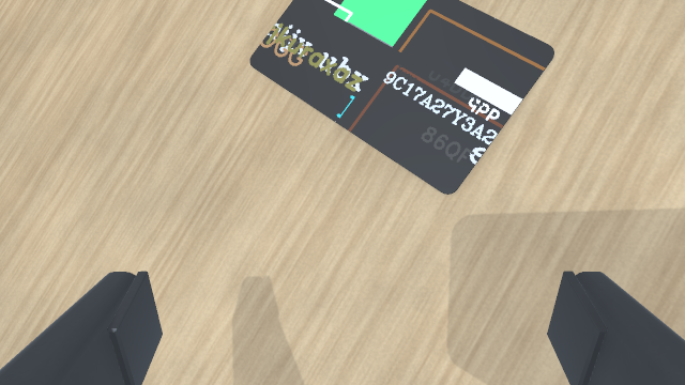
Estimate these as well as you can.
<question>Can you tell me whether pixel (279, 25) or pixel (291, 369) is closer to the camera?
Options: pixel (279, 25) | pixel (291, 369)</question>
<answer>pixel (291, 369)</answer>
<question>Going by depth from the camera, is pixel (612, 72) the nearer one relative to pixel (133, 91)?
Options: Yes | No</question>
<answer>Yes</answer>
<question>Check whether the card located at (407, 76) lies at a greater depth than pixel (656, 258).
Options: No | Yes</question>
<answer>Yes</answer>
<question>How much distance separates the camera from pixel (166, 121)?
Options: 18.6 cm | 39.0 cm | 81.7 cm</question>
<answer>18.6 cm</answer>
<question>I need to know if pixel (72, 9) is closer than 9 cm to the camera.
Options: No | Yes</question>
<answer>No</answer>
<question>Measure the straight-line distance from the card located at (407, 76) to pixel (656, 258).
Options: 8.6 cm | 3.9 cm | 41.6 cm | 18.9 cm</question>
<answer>8.6 cm</answer>
